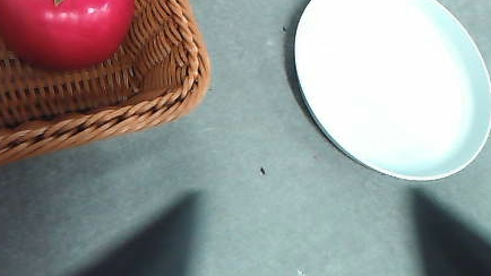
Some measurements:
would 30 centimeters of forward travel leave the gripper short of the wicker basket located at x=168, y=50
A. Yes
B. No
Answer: B
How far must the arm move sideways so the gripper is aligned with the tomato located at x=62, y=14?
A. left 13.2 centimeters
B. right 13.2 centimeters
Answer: A
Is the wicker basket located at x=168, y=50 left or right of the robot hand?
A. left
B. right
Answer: A
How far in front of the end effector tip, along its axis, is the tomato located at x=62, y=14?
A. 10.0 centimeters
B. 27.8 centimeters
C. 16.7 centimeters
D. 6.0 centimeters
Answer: C
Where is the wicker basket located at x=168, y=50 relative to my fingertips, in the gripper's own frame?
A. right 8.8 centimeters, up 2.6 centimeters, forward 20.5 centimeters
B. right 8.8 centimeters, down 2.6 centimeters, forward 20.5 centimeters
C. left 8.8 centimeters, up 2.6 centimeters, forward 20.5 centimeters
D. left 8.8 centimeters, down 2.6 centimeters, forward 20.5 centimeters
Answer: D
